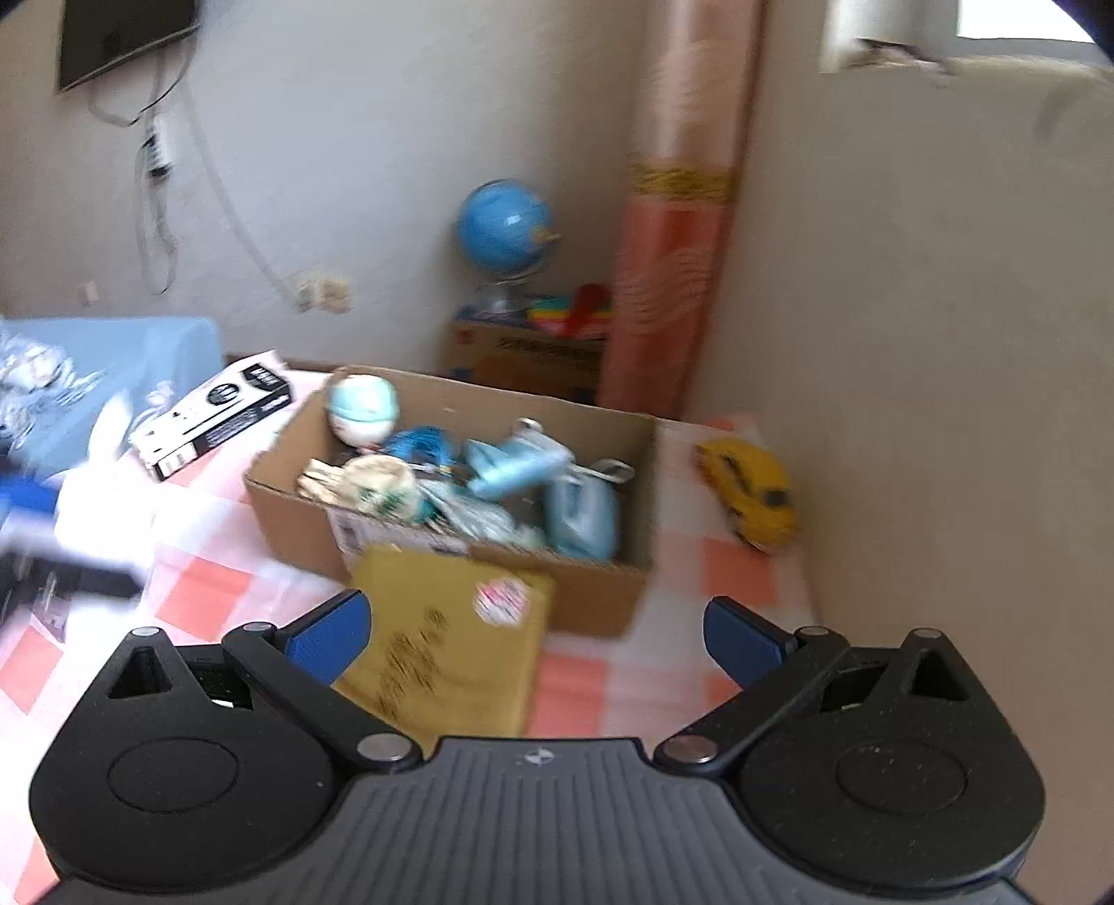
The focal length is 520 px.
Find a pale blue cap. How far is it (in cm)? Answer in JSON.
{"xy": [362, 406], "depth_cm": 32.5}
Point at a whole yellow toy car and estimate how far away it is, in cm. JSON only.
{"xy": [748, 496], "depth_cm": 35.0}
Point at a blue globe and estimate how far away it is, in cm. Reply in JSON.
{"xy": [504, 227], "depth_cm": 92.7}
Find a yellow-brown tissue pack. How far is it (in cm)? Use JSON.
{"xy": [452, 640], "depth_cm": 20.8}
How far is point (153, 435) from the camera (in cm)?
35.5
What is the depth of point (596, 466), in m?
0.354
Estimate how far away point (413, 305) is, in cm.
126.3
